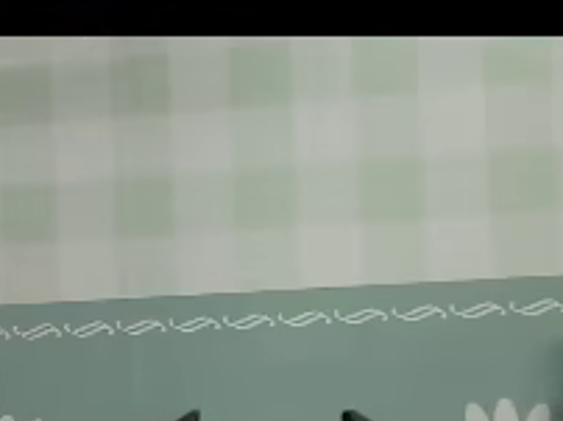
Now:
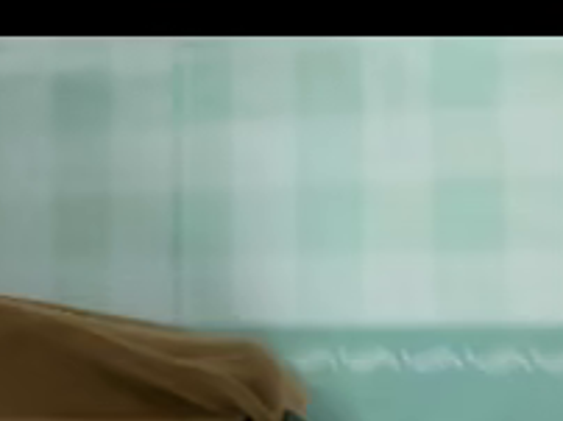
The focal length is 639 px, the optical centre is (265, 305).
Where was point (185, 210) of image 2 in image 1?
[127, 193]
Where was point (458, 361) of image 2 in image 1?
[383, 314]
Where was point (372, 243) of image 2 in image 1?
[301, 215]
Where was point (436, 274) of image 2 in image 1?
[359, 239]
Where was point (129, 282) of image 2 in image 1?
[77, 263]
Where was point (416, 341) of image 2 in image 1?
[345, 300]
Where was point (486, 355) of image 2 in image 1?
[408, 308]
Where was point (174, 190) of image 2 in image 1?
[116, 176]
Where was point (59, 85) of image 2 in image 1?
[1, 82]
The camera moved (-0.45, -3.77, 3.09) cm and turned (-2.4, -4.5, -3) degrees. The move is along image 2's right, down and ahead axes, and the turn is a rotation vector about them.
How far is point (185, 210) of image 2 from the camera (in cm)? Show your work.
Same point in image 1: (127, 193)
Lens distortion: small
With the camera's turn undone = (127, 193) rotated by (2.4, 4.5, 3) degrees = (184, 161)
Shift in y = 161 − 210 = -49 px
Pixels from centre = 161 − 305 = -144 px
Depth = (focal length × move down − pixels from centre × move ahead) ÷ shift = (639 × (-3.77) − (-144) × 3.09) ÷ (-49) = (-2409.03 − (-444.96)) ÷ (-49) = -1964.07 ÷ (-49) = 40.1 cm
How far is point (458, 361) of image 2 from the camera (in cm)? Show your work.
Same point in image 1: (383, 314)
Lens distortion: small
With the camera's turn undone = (383, 314) rotated by (2.4, 4.5, 3) degrees = (436, 295)
Shift in y = 295 − 361 = -66 px
Pixels from centre = 295 − 305 = -10 px
Depth = (focal length × move down − pixels from centre × move ahead) ÷ shift = (639 × (-3.77) − (-10) × 3.09) ÷ (-66) = (-2409.03 − (-30.9)) ÷ (-66) = -2378.13 ÷ (-66) = 36.0 cm
